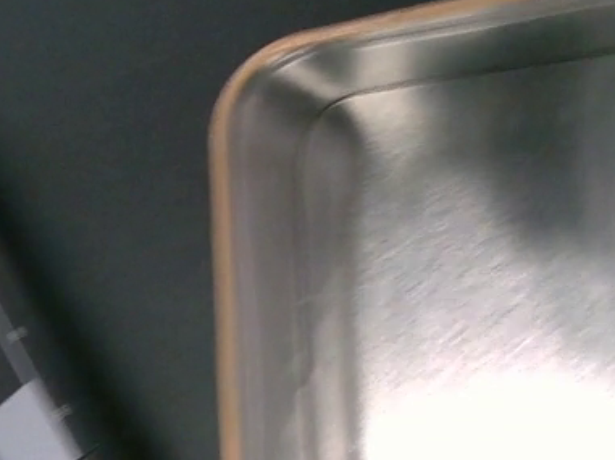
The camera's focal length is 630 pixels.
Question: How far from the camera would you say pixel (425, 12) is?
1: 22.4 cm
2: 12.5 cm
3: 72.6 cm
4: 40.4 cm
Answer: 2: 12.5 cm

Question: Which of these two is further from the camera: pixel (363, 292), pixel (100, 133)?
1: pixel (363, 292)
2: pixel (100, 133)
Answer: 2: pixel (100, 133)

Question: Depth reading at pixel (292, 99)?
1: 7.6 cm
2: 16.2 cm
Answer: 2: 16.2 cm

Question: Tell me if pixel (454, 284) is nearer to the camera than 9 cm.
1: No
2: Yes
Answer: 1: No

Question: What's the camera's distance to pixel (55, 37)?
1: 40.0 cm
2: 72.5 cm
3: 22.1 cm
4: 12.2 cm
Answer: 3: 22.1 cm

